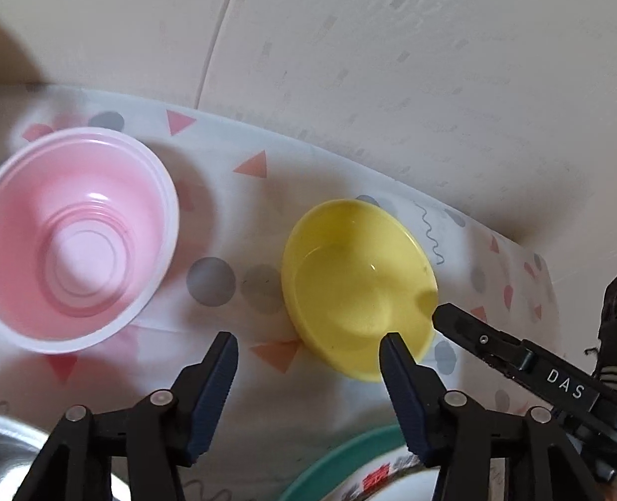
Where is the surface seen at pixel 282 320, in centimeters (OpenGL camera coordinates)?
(-1.7, -4.4, -19.0)

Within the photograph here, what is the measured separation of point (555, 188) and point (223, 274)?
0.44 metres

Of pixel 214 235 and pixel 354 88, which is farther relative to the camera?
pixel 354 88

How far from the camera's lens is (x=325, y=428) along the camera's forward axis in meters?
0.17

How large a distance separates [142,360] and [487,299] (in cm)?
33.2

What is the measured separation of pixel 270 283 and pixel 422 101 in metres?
0.20

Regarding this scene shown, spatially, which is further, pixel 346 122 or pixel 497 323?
pixel 497 323

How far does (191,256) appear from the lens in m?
0.18

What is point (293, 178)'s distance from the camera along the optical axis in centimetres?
24.0

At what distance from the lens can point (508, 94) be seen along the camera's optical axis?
20.8 centimetres

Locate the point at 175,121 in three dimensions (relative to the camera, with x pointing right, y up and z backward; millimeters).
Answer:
(-106, 103, -212)

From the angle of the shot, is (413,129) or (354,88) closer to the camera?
(354,88)

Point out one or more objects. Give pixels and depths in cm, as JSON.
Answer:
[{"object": "yellow bowl", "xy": [358, 288], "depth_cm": 22.5}, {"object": "teal plate", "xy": [290, 493], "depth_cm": 13.5}, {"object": "wall", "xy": [410, 34], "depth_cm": 17.3}]

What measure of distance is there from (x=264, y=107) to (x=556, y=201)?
0.43 metres

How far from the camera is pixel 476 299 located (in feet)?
0.95

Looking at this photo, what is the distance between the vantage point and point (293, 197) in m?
0.23

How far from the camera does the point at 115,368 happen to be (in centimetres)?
13.4

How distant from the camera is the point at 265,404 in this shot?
16.4 centimetres
